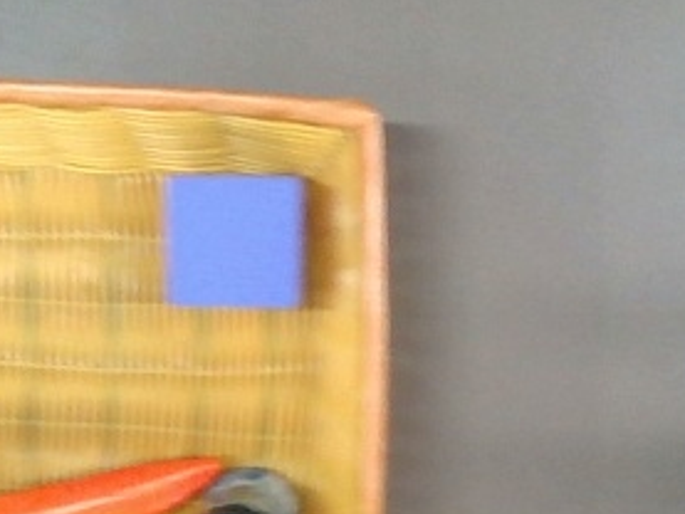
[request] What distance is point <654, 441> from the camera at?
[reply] ~51.8 centimeters
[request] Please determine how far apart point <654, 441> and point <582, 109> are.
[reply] ~18.6 centimeters
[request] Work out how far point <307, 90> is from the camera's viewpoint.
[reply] ~51.4 centimeters
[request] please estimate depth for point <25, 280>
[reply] ~51.9 centimeters
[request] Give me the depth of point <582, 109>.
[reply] ~51.0 centimeters
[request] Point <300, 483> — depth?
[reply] ~51.0 centimeters
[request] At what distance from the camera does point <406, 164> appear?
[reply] ~51.4 centimeters
